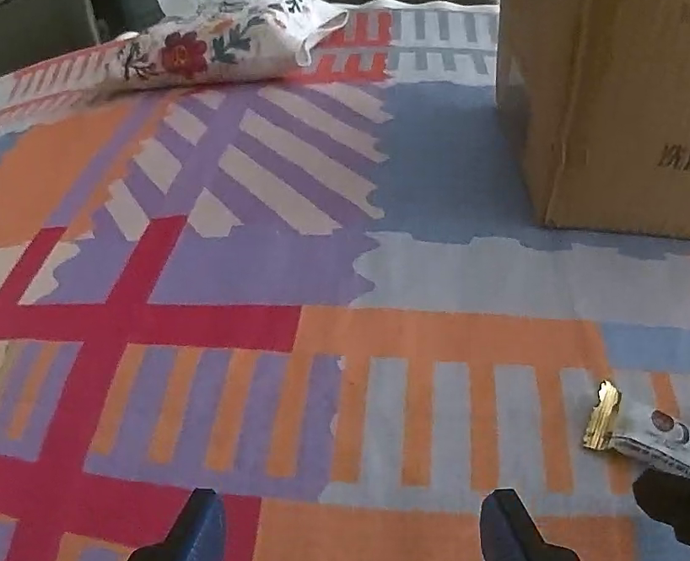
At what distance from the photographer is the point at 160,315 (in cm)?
22.6

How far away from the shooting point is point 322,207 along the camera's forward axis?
27.0cm

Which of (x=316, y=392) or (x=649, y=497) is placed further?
(x=316, y=392)

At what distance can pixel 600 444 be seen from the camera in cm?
15.9

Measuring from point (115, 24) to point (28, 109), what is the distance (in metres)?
1.22

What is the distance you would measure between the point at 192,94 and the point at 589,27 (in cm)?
33.0

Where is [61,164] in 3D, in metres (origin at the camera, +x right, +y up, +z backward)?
(-0.220, 0.099, -0.358)

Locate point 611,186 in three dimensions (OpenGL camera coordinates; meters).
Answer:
(0.124, 0.049, -0.219)

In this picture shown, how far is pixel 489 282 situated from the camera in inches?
8.76

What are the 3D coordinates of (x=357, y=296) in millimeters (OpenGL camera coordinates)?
(5, -7, -223)

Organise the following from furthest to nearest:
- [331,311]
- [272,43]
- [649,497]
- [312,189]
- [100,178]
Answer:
[272,43] → [100,178] → [312,189] → [331,311] → [649,497]

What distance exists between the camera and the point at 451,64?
410mm

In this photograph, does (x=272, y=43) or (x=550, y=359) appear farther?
(x=272, y=43)

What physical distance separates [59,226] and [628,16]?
32.2 cm

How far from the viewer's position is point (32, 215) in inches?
12.21

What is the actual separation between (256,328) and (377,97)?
8.80 inches

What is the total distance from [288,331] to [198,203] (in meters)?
0.12

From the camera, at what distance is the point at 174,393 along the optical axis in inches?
7.65

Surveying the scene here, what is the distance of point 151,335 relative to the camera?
0.22 metres

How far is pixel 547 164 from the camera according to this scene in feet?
0.73

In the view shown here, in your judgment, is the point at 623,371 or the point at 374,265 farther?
the point at 374,265

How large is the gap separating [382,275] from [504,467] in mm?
102

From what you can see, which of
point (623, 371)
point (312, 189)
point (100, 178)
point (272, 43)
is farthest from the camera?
point (272, 43)
